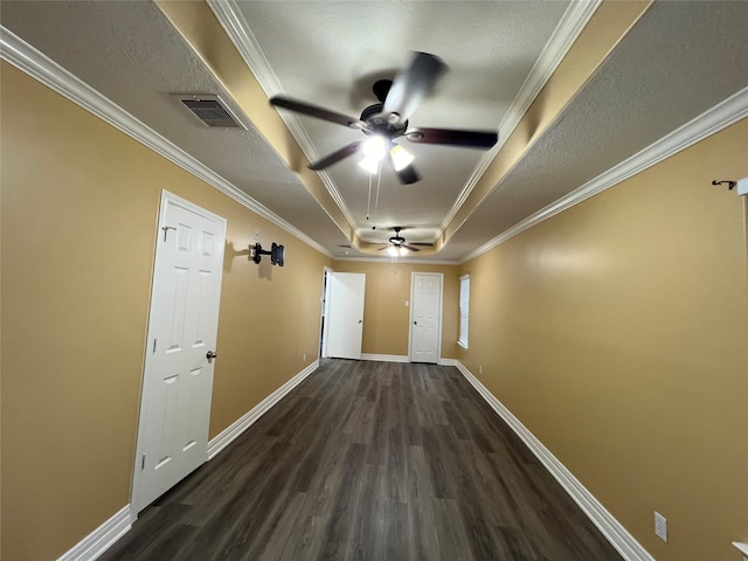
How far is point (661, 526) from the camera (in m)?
1.475
